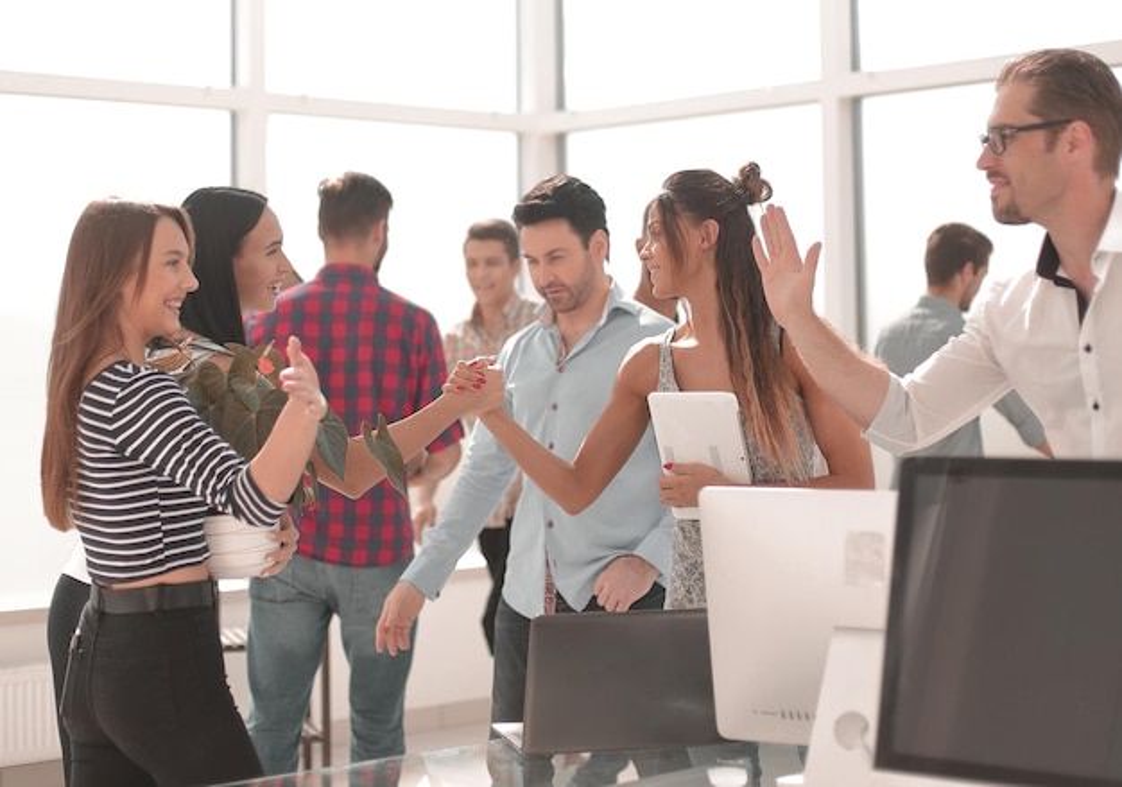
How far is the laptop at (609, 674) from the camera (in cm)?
254.5
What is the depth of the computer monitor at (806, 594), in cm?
212.1
